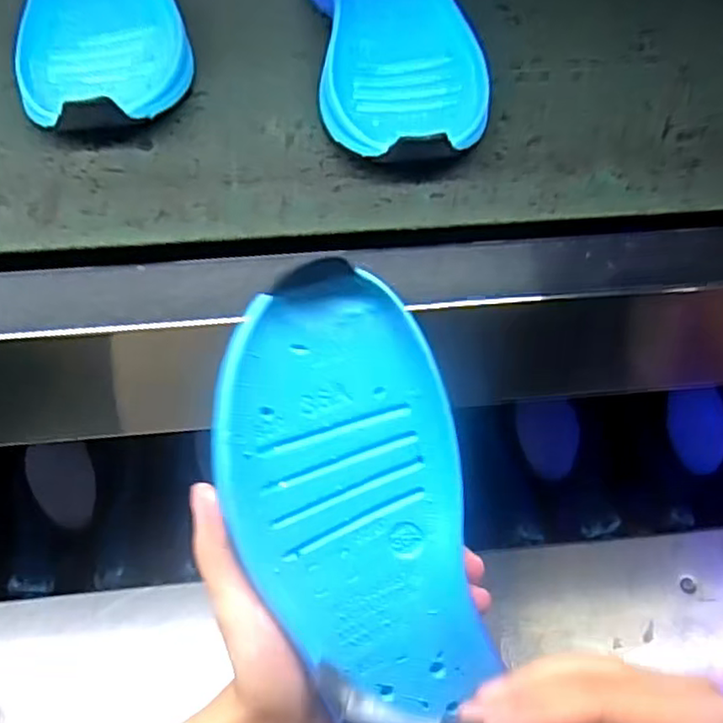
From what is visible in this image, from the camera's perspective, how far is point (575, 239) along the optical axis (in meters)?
0.379

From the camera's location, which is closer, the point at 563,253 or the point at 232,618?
the point at 232,618

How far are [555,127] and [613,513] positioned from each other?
51.6 cm

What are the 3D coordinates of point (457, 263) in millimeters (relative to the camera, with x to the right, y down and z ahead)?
(50, -45, 366)

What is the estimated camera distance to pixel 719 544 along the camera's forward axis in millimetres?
730

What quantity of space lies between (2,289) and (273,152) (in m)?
0.166

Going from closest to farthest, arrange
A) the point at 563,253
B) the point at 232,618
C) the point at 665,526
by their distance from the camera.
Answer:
the point at 232,618
the point at 563,253
the point at 665,526

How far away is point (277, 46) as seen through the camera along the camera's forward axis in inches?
18.52

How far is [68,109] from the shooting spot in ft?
1.205

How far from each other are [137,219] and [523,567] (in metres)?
0.538

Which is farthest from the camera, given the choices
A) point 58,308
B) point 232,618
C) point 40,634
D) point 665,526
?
point 665,526

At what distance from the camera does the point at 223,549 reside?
9.74 inches

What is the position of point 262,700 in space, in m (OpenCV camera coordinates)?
(-0.039, 0.134, 0.240)

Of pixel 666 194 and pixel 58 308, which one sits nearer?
pixel 58 308

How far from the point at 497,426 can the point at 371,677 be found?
0.546m

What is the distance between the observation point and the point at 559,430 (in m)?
0.810

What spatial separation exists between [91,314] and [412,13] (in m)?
0.273

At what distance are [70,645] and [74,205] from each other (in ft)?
1.463

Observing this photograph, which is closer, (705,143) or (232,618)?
(232,618)

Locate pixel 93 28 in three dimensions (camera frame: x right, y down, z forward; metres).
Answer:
(-0.156, -0.185, 0.439)

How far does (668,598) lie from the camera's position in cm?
68.2

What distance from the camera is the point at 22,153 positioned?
15.74 inches

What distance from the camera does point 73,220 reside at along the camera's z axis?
37.4 centimetres
